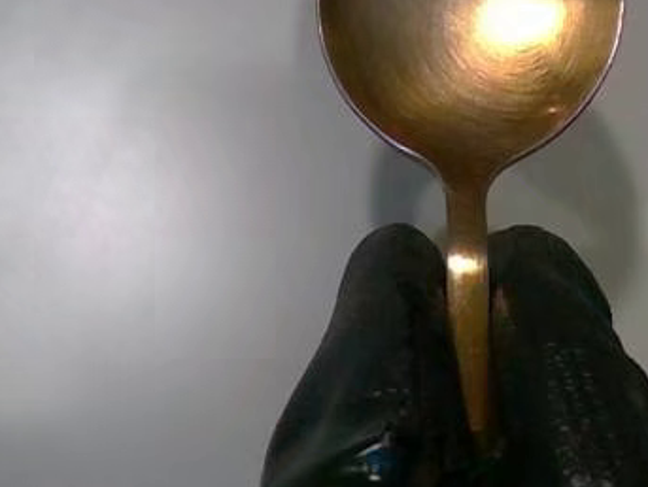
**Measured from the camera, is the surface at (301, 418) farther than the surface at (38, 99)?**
No

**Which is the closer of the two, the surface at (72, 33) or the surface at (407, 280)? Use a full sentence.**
Checking the surface at (72, 33) against the surface at (407, 280), the one with less depth is the surface at (407, 280).

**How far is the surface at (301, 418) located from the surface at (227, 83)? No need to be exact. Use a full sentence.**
The surface at (227, 83) lies at a distance from the surface at (301, 418) of about 9 centimeters.

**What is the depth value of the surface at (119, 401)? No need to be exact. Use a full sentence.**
The camera sees the surface at (119, 401) at a depth of 13 centimeters.

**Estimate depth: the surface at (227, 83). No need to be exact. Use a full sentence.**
The surface at (227, 83) appears at a camera distance of 15 centimeters.

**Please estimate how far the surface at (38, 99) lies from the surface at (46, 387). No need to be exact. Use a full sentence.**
The distance of the surface at (38, 99) from the surface at (46, 387) is about 5 centimeters.

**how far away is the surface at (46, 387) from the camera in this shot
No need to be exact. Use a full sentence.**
Looking through the camera, the surface at (46, 387) is about 13 centimeters away.

